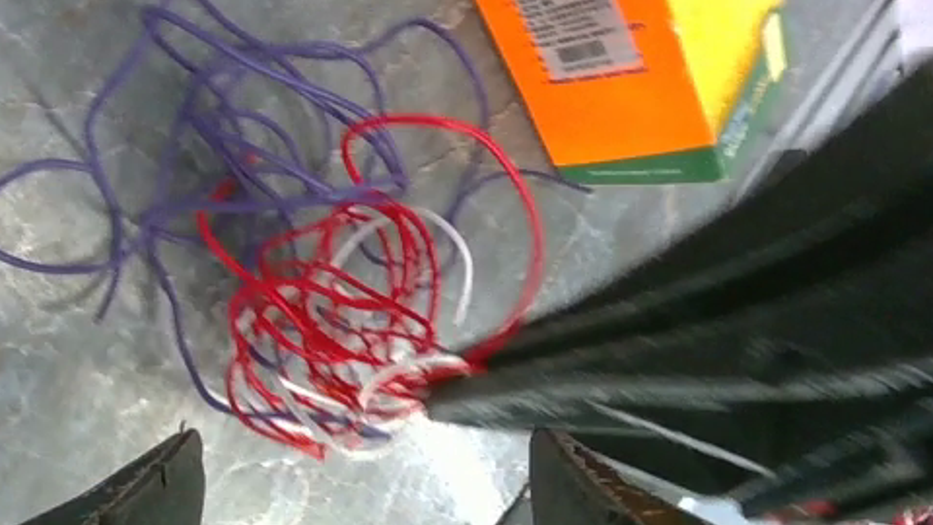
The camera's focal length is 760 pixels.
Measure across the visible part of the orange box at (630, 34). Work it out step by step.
True size ≈ 10.3 cm
Edge pixels: (492, 34), (782, 34)
Size in the image = 782 − 492 = 290 px
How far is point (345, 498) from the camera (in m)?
0.252
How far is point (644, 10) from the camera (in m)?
0.222
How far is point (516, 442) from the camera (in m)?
0.313
